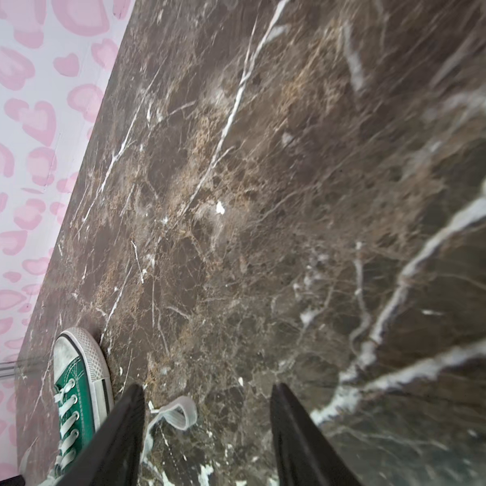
<question>How far must I translate sideways so my jaws align with the sneaker? Report lengths in centimeters. Reply in plain English.</question>
<answer>Roughly 14.5 centimetres left for the sneaker.</answer>
<question>remaining fingertip advance to the sneaker? Report lengths in centimeters. Reply in plain English.</question>
<answer>Still 16.3 centimetres.</answer>
